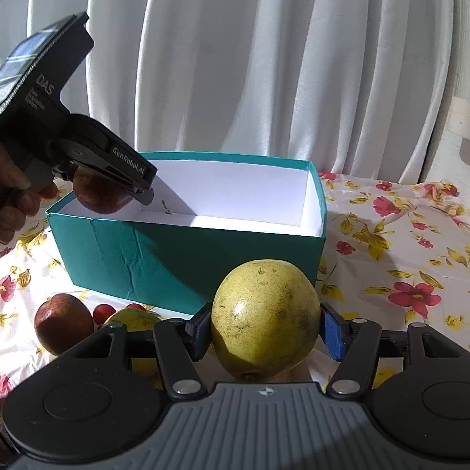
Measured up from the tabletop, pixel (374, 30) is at 367 mm.
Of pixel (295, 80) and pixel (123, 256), pixel (123, 256) is lower.
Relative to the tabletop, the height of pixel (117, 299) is 0 mm.
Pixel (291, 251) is 91 mm above the tabletop.
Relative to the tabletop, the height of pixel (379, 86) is 235 mm.
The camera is 215 mm above the tabletop.
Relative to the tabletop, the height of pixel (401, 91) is 240 mm.
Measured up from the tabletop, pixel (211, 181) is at 54 mm.
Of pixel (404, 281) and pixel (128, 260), pixel (128, 260) is higher.
